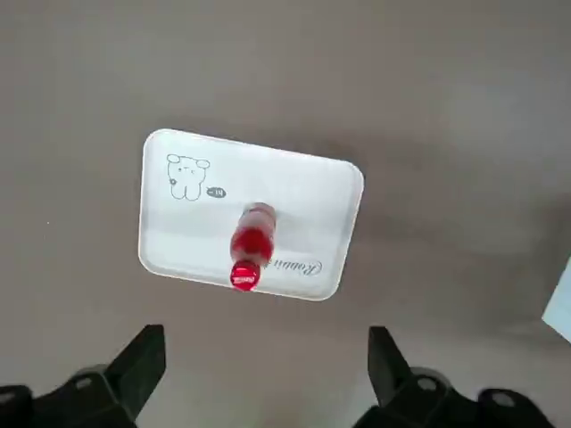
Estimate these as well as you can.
<question>Less than 9 in from the camera: is that where pixel x=219, y=70 is? Yes or no?</question>
<answer>no</answer>
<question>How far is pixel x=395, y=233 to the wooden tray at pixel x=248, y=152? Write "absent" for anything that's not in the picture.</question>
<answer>absent</answer>
